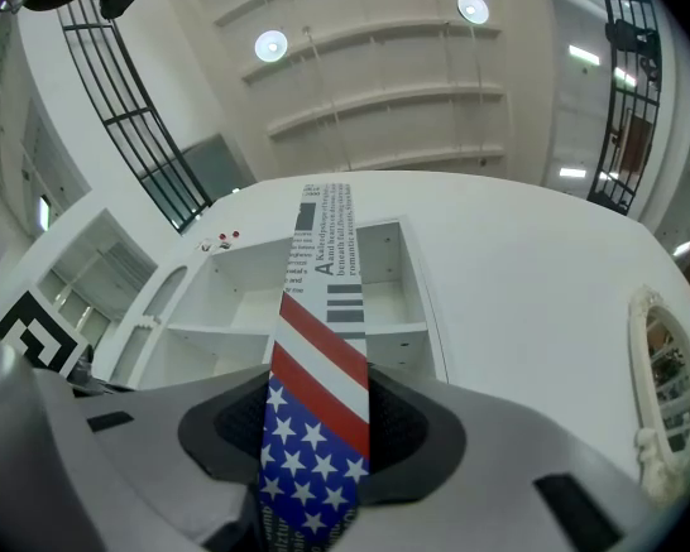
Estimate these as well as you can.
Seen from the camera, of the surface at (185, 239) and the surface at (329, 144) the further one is the surface at (329, 144).
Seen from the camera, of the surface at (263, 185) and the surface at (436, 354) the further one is the surface at (263, 185).
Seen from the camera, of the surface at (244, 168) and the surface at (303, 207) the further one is the surface at (244, 168).
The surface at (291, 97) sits 9.8 feet from the camera.
